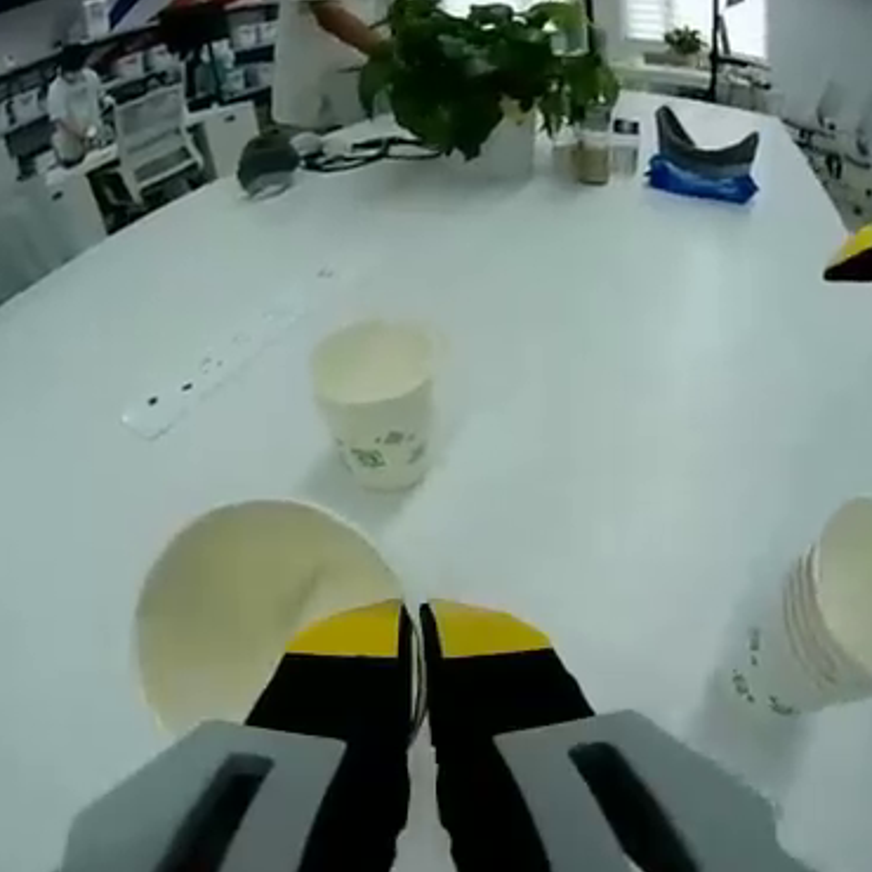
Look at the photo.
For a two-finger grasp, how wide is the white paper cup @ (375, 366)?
Approximately 60 mm.

